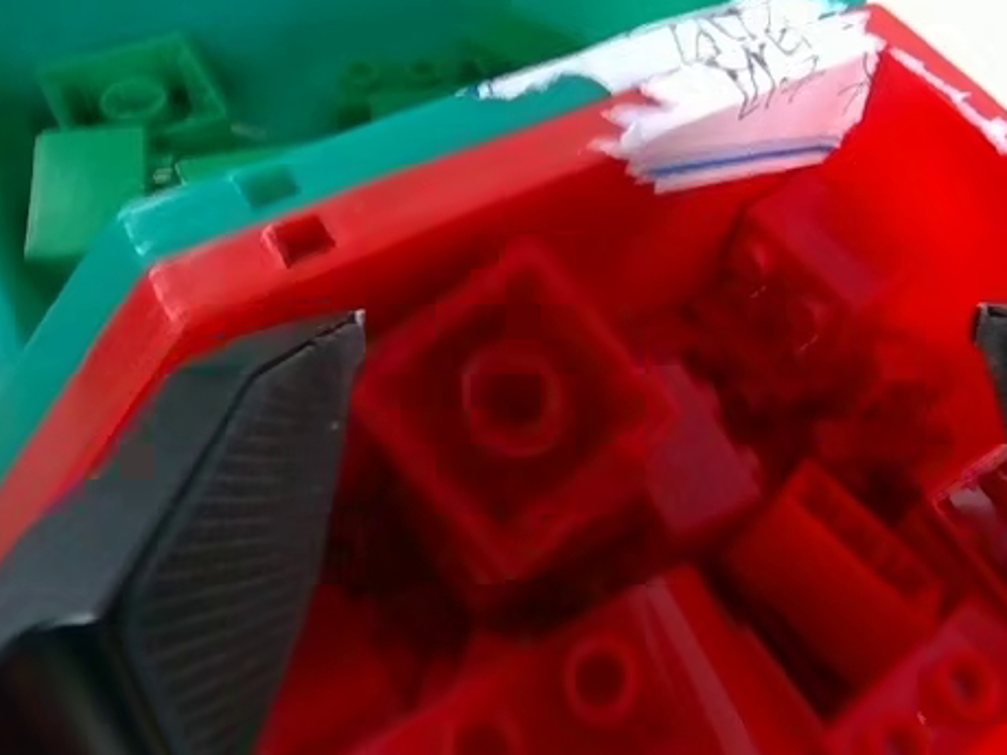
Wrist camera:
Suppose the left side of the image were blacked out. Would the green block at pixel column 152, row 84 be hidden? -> Yes
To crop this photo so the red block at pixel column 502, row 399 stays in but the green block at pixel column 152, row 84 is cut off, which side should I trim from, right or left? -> Left
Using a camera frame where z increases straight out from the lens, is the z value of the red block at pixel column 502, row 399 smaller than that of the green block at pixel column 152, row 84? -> Yes
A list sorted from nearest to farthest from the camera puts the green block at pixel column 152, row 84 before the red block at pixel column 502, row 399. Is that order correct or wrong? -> Wrong
